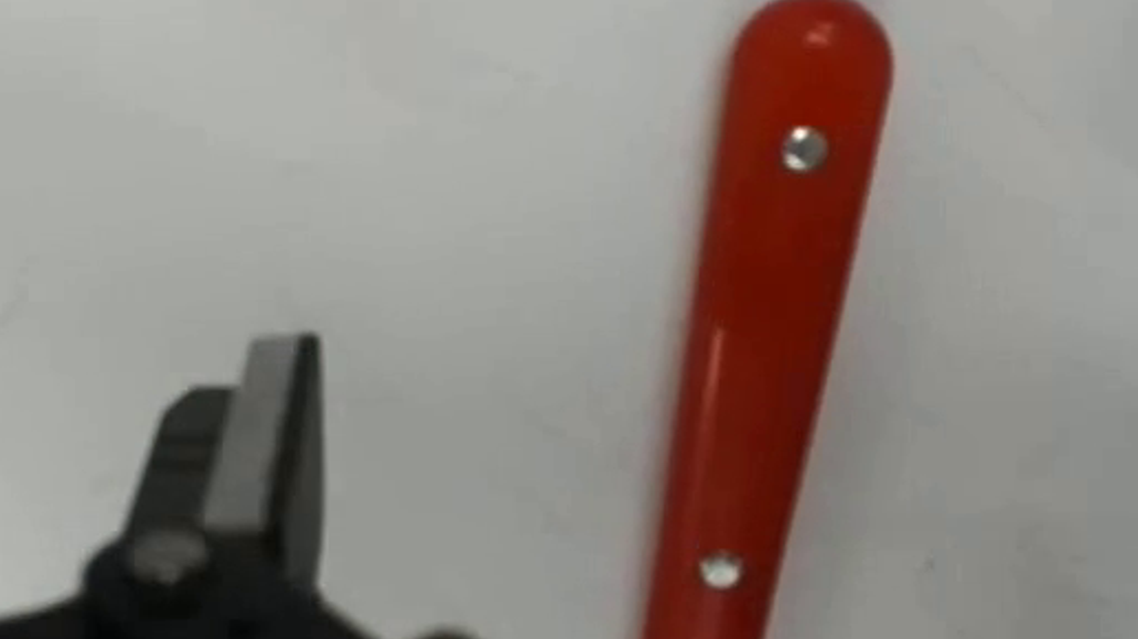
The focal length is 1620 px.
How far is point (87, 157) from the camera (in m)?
0.20
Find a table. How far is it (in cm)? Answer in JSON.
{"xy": [274, 38], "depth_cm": 19.3}
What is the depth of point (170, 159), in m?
0.20
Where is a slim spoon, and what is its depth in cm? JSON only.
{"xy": [768, 355], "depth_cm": 18.2}
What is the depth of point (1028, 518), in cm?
19.4
